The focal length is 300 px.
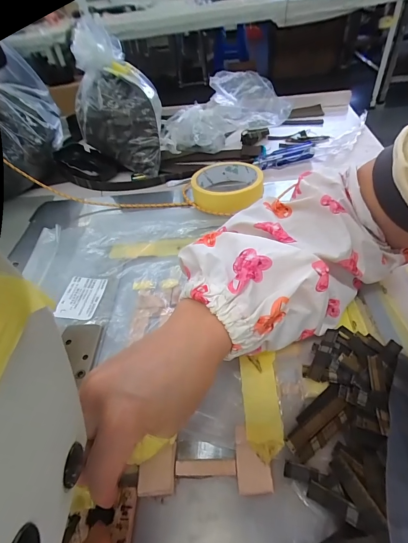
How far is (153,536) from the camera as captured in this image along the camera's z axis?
177 mm

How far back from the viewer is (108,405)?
15.3cm

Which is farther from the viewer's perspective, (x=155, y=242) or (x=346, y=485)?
(x=155, y=242)

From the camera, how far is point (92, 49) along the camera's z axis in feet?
1.379

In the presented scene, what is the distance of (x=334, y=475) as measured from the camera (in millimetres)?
179

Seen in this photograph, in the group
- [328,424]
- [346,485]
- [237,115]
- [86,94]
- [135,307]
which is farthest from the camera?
[237,115]

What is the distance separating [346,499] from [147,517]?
0.384 feet

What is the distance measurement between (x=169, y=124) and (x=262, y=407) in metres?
0.480

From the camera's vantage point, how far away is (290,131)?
53.3cm

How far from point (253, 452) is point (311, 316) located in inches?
3.90

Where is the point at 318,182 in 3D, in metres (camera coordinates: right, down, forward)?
(0.100, -0.078, 0.263)

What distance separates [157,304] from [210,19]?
2596 mm

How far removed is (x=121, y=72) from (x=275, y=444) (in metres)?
0.499

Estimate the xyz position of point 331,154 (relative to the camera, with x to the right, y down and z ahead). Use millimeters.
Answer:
(197, -180, 462)

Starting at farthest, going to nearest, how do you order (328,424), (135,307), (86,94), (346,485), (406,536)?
(86,94) > (135,307) > (328,424) > (346,485) > (406,536)

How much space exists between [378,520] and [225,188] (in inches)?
15.19

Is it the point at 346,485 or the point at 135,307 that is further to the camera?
the point at 135,307

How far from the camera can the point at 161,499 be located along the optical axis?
0.185 metres

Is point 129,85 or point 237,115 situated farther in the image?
point 237,115

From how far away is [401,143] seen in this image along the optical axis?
0.729 ft

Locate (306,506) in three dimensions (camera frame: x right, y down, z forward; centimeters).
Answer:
(5.9, 13.7, 17.4)

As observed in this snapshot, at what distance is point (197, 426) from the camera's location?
0.211 metres

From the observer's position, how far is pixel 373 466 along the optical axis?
0.175 meters
